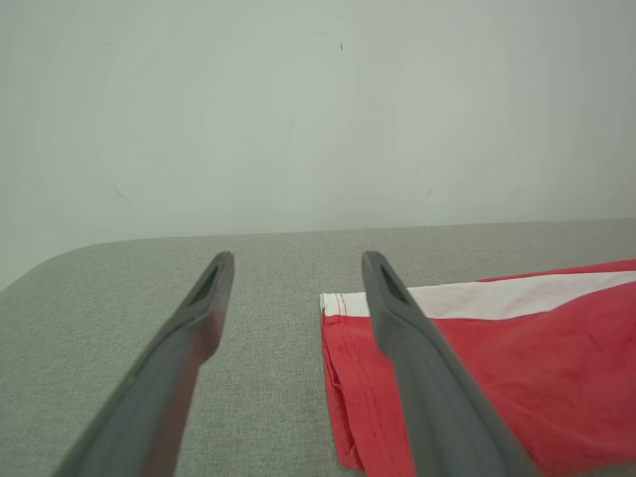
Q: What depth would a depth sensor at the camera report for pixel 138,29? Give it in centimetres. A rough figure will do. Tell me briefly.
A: Looking through the camera, pixel 138,29 is about 43 cm away.
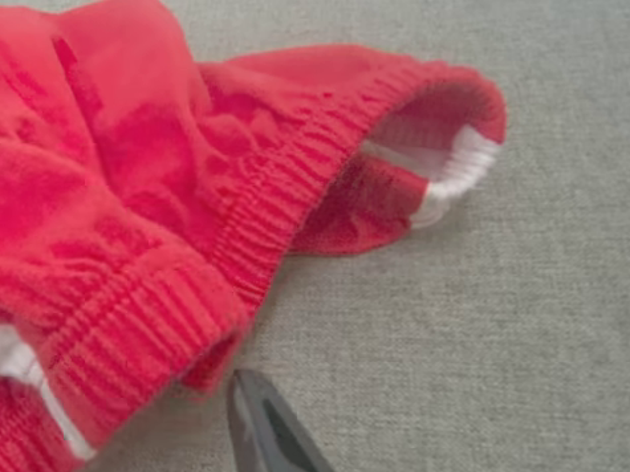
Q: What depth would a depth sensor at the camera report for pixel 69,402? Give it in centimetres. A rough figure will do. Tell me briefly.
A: Looking through the camera, pixel 69,402 is about 10 cm away.
